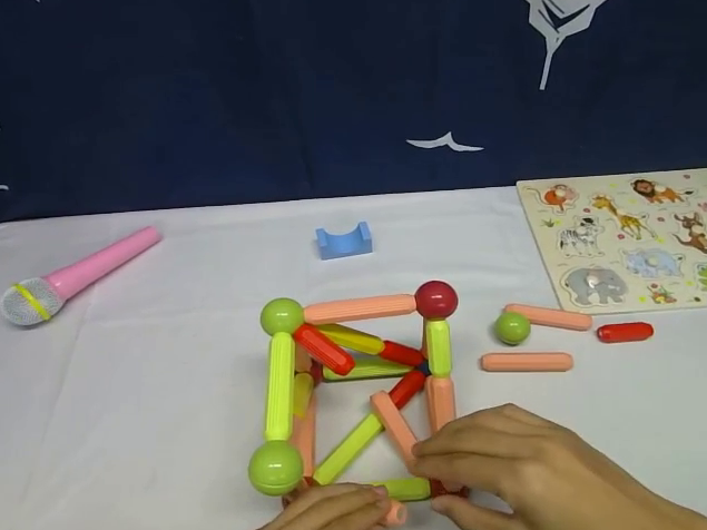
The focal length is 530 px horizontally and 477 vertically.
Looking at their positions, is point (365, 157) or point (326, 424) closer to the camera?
point (326, 424)

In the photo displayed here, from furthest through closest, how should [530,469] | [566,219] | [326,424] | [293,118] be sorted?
[566,219]
[293,118]
[326,424]
[530,469]

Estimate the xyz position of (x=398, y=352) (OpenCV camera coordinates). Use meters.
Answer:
(0.040, 0.085, 0.468)

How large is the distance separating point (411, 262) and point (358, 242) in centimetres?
6.7

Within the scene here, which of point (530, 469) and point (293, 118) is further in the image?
point (293, 118)

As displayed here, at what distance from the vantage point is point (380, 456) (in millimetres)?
479

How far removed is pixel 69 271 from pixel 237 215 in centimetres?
20.2

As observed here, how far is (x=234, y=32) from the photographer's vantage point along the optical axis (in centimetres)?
47.4

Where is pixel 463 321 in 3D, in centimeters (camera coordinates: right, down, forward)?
(11.6, 6.5, 55.3)

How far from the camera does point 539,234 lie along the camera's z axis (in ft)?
2.037

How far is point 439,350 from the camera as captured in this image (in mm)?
419

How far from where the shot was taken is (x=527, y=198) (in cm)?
65.8

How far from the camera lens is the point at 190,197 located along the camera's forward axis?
68.1cm

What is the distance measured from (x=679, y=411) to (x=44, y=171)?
2.362 ft

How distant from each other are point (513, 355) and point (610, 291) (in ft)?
0.494

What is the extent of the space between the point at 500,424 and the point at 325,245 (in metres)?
0.337

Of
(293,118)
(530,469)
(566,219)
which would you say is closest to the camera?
(530,469)

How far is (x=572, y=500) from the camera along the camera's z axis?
0.273 metres

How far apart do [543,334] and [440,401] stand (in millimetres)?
175

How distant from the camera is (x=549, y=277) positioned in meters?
0.580

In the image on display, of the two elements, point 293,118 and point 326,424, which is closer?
point 326,424

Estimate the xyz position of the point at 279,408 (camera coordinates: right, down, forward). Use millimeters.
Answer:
(-49, 106, 361)

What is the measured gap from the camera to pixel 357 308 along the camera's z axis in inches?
16.19
